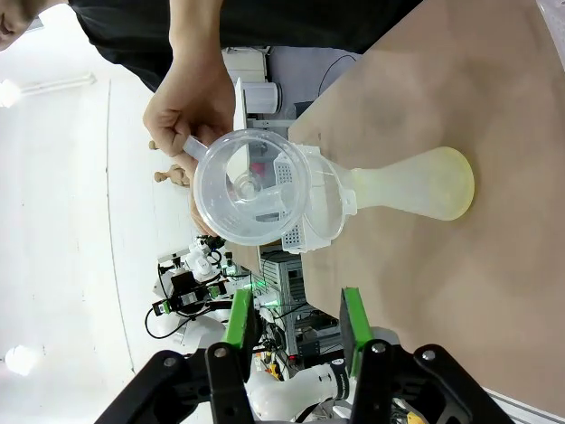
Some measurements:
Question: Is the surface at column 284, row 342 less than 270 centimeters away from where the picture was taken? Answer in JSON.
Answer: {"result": true}

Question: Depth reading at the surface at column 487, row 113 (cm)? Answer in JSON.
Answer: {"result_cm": 35}

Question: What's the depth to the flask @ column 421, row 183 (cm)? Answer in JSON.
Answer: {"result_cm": 37}

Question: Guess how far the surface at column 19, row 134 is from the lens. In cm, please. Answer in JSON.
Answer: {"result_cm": 369}

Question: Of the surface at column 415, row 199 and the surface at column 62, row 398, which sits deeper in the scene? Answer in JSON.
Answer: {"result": "surface at column 62, row 398"}

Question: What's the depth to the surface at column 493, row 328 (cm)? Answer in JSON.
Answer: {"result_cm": 36}

